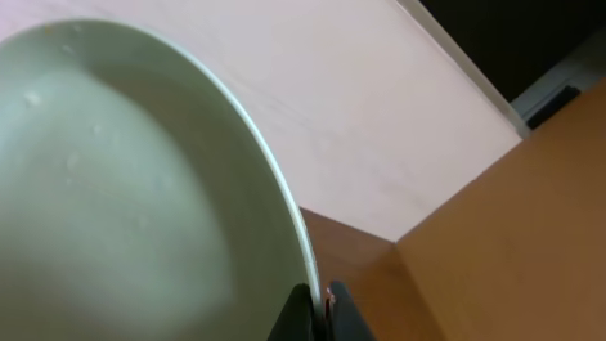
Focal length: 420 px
Find the plate and give the pixel.
[94, 216]
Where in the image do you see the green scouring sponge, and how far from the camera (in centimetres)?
I'd need a view that shows the green scouring sponge, and this one doesn't.
For the surface at [601, 41] and the surface at [384, 4], whose distance to the camera is larger?
the surface at [601, 41]
